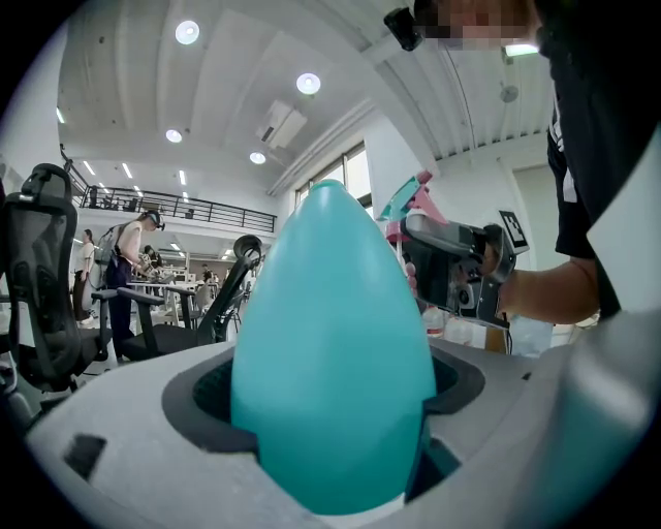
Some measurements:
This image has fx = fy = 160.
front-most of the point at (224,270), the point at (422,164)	The point at (422,164)
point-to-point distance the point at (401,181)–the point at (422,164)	0.35 meters
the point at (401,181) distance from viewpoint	1.80 meters
